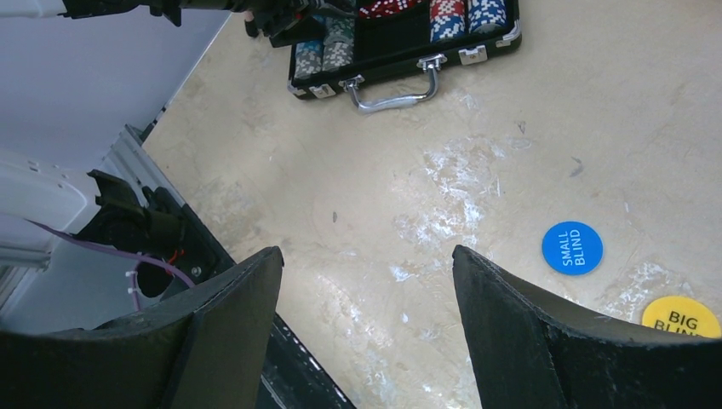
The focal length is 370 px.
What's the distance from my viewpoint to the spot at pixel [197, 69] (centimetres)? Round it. 67 centimetres
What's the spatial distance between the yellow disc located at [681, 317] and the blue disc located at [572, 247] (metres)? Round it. 0.09 metres
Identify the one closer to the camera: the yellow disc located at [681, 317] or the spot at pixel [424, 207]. The yellow disc located at [681, 317]
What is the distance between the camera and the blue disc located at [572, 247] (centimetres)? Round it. 34 centimetres
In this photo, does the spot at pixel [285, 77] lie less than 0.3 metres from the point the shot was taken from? No
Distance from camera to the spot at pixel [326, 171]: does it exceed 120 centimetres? No
